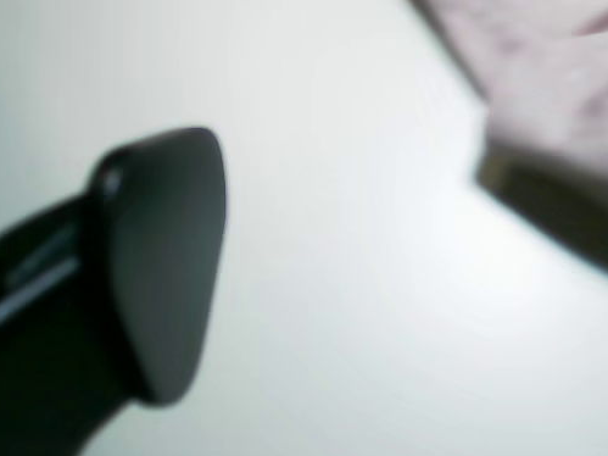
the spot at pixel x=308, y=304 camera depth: 234mm
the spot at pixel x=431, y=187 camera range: 246mm
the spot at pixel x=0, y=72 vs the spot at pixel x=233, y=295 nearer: The spot at pixel x=233, y=295
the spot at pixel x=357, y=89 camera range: 277mm
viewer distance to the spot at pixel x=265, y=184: 262mm
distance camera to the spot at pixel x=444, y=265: 230mm
